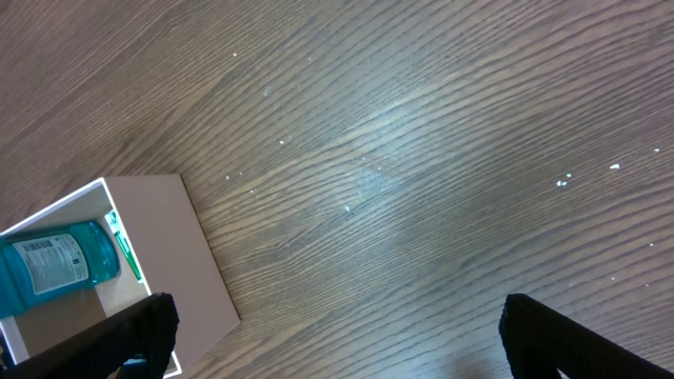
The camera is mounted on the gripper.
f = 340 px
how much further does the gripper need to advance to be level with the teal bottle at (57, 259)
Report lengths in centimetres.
22.2
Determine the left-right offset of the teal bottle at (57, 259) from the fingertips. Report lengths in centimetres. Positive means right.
-29.6
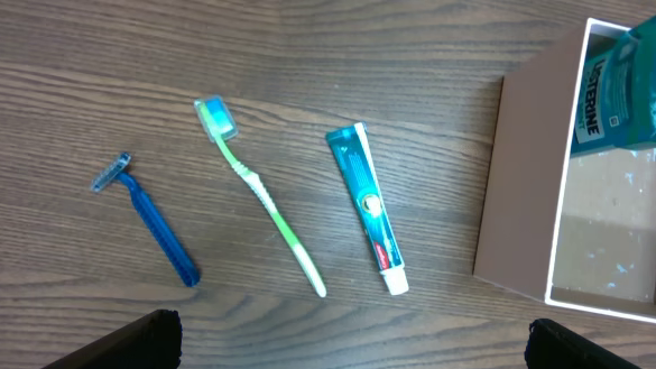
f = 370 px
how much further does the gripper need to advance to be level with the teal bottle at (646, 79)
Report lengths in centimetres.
14.2
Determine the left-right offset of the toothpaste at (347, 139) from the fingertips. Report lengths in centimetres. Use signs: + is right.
-0.4
